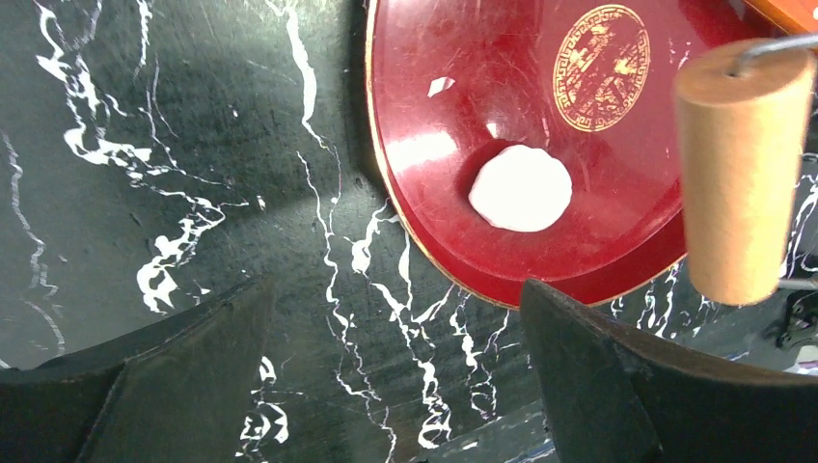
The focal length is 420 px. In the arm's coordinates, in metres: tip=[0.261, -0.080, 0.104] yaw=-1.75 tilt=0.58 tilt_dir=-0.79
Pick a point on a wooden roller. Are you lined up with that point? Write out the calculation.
Wooden roller: at (742, 113)
Going straight down, the gripper lands at: (339, 206)
Error right in the image ≈ 0.079 m
Error up in the image ≈ 0.062 m
Image right, in the arm's axes = (cos(yaw), sin(yaw)) = (cos(-1.75), sin(-1.75)) = (-0.178, -0.984)
Image up, in the arm's axes = (-sin(yaw), cos(yaw)) = (0.984, -0.178)
Move = error right × image right + error up × image up = 0.079 × (-0.178, -0.984) + 0.062 × (0.984, -0.178) = (0.047, -0.089) m
New position = tip + move = (0.261, -0.080) + (0.047, -0.089) = (0.308, -0.169) m
Distance to move = √(0.047² + (-0.089)²) = 0.101 m
Lined up (within 0.02 m)? 0.101 ≥ 0.02, so no
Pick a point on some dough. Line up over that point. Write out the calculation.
Dough: at (521, 188)
Going straight down, the gripper lands at: (339, 206)
Error right in the image ≈ 0.101 m
Error up in the image ≈ 0.006 m
Image right, in the arm's axes = (cos(yaw), sin(yaw)) = (cos(-1.75), sin(-1.75)) = (-0.178, -0.984)
Image up, in the arm's axes = (-sin(yaw), cos(yaw)) = (0.984, -0.178)
Move = error right × image right + error up × image up = 0.101 × (-0.178, -0.984) + 0.006 × (0.984, -0.178) = (-0.012, -0.100) m
New position = tip + move = (0.261, -0.080) + (-0.012, -0.100) = (0.249, -0.180) m
Distance to move = √((-0.012)² + (-0.100)²) = 0.101 m
Already lined up (within 0.02 m)? 0.101 ≥ 0.02, so no
